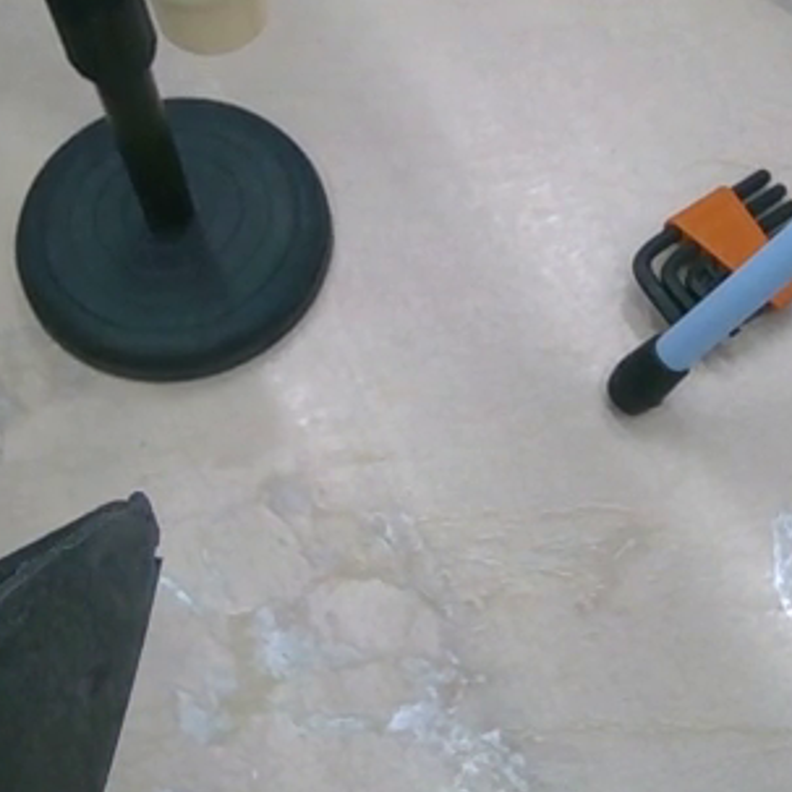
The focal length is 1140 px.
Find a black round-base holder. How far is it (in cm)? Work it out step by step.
Pixel: (160, 307)
Edge pixels: (25, 285), (326, 199)
Size in the image = √((326 - 25)² + (285 - 199)²) = 313 px
Physical size ≈ 10.8 cm
Distance = focal length × physical size / size in the image = 1140 × 10.8 / 313 = 39.3 cm
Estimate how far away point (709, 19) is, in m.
0.479
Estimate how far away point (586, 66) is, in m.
0.462
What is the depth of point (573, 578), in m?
0.359
